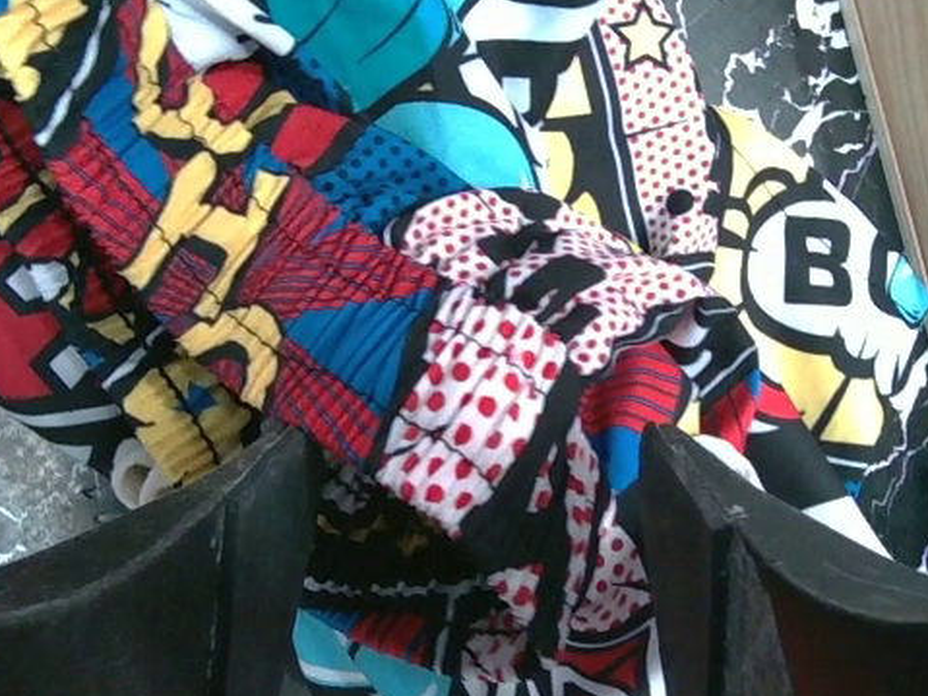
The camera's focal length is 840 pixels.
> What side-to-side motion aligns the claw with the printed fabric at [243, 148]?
left: 1.6 inches
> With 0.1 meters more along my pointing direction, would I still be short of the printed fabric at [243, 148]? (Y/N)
N
